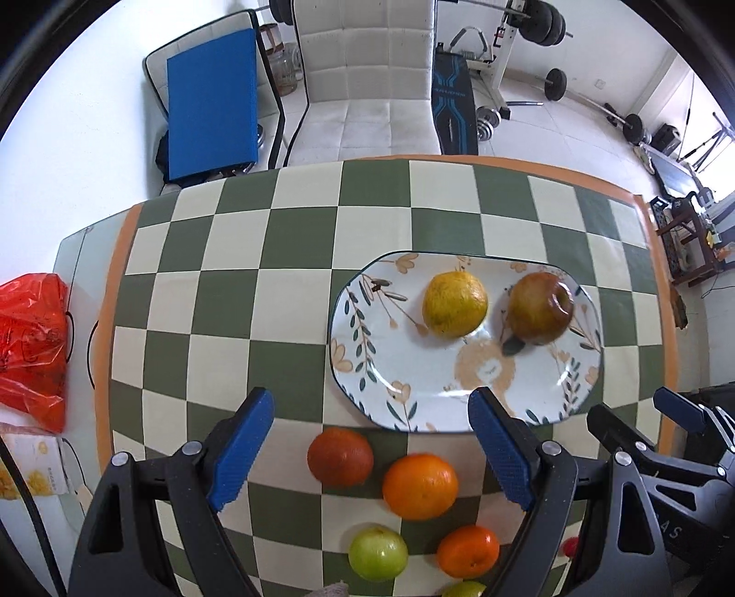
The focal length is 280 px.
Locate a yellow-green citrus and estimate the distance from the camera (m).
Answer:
(455, 304), 0.202 m

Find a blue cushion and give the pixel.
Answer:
(212,101)

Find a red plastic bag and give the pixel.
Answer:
[32,345]

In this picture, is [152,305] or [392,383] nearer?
[392,383]

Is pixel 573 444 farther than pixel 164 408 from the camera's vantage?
No

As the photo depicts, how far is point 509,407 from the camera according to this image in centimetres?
22.4

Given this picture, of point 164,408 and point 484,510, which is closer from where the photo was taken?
point 484,510

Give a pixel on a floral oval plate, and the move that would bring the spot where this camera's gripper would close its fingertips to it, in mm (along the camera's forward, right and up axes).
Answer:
(414, 391), offset (107, 40, -35)

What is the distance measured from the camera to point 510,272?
245mm

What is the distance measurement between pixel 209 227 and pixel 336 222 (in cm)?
16.0

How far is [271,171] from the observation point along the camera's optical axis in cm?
30.5

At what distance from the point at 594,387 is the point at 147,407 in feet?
1.721

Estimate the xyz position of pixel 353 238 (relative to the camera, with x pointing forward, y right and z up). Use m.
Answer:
(0.280, -0.015, 0.074)

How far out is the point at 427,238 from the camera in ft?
0.908

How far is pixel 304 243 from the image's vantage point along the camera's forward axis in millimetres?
281

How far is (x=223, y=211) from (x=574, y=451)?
0.498 meters

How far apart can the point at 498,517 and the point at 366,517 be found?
0.138 metres

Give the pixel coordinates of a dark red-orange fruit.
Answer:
(340, 456)

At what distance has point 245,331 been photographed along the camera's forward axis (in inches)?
10.37

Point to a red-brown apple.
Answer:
(541, 306)

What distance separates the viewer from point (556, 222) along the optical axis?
10.90 inches

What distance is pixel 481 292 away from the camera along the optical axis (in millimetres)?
207

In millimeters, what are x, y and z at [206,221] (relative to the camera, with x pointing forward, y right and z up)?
(295, -202, 111)
